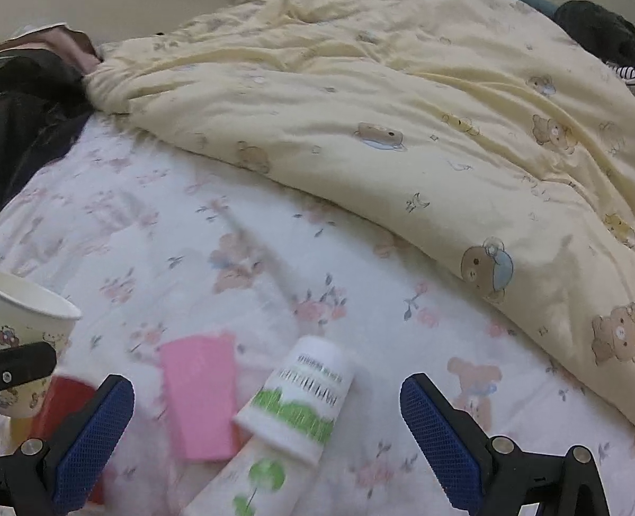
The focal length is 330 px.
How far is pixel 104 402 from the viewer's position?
7.8 cm

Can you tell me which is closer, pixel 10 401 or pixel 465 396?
pixel 10 401

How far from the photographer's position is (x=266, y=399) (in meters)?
0.201

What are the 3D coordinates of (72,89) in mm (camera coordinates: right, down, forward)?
(-738, -565, 714)

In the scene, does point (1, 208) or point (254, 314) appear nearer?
point (254, 314)

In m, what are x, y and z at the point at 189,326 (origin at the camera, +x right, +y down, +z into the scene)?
(-0.126, 0.067, 0.301)

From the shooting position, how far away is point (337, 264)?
31.0 centimetres

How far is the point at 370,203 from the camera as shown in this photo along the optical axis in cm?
30.5

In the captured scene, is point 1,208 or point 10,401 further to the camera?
point 1,208

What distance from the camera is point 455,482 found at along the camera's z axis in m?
0.067

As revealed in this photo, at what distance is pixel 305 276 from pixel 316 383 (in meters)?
0.118

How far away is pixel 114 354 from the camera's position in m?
0.281

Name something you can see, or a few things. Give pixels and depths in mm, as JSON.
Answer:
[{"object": "yellow bear-print duvet", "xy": [439, 107], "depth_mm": 367}, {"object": "floral sheet", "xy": [152, 251], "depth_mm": 359}]

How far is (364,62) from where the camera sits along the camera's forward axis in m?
0.474

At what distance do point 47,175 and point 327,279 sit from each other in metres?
0.613

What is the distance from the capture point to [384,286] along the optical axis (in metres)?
0.294

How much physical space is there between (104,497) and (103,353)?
0.156m

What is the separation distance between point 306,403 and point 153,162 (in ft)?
1.460
